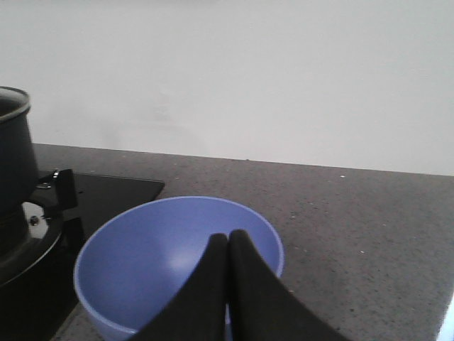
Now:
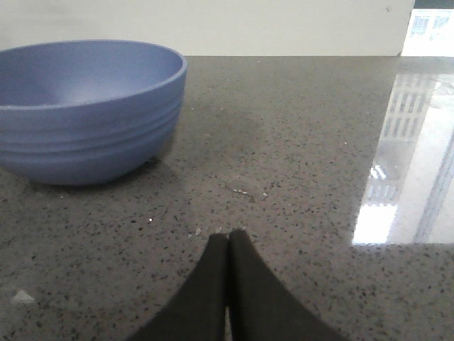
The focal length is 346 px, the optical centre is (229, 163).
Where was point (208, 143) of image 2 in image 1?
hidden
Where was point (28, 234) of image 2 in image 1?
out of view
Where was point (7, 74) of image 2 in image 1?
[124, 227]
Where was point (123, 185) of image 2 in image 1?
out of view
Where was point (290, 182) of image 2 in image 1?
out of view
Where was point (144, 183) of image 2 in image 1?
out of view
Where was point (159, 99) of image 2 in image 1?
hidden
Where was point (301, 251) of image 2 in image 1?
out of view
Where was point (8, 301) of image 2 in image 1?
out of view
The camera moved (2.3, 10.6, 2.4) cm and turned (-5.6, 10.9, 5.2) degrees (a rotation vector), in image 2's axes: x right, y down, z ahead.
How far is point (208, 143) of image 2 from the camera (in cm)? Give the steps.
Match in image 1: hidden, so can't triangulate
Depth ≈ 29.4 cm
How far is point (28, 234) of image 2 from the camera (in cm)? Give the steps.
Match in image 1: out of view, so can't triangulate
Depth ≈ 19.8 cm
